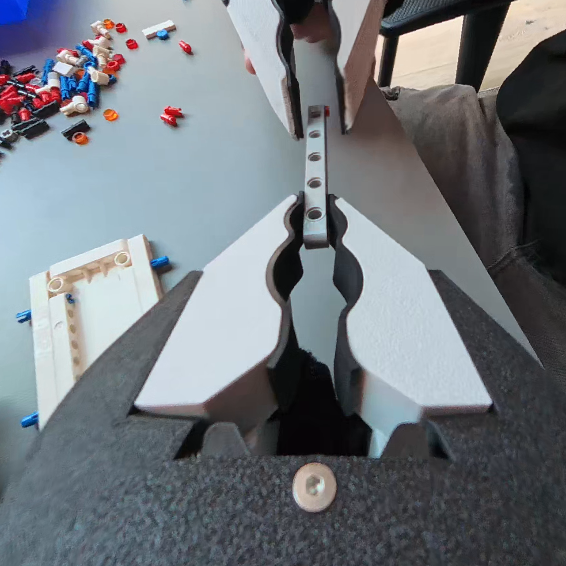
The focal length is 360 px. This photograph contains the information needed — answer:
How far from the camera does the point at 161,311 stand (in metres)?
0.09

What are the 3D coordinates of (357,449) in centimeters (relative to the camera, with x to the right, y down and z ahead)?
(3.2, 6.5, 15.0)

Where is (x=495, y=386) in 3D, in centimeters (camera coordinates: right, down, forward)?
(4.1, 1.9, 6.6)

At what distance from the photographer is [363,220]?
4.58 inches

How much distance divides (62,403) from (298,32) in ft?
0.70

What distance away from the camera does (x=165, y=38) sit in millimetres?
262

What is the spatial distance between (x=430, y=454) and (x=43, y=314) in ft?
0.60

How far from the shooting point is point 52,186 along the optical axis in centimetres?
22.1

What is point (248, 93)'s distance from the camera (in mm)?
231

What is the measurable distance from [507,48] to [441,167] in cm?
130.0

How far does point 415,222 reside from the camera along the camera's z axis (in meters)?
0.18

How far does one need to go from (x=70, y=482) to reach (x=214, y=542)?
26 millimetres

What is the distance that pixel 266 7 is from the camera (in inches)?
5.50

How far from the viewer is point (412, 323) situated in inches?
3.15

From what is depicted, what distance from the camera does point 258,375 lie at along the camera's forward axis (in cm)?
7.3

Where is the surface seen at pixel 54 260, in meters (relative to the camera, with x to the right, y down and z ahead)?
(-0.118, -0.014, 0.202)

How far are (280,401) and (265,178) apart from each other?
15.3 centimetres
